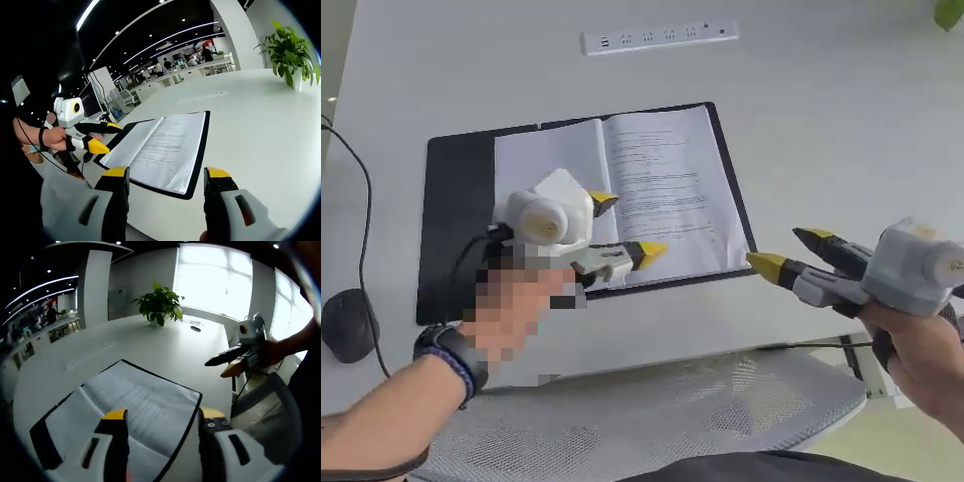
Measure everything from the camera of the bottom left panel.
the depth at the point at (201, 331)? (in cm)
84.9cm
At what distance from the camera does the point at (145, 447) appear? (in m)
0.147m
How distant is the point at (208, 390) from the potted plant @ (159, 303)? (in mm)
679mm
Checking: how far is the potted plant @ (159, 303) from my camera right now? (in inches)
27.6in
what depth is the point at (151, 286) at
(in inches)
87.5in
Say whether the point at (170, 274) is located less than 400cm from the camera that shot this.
yep
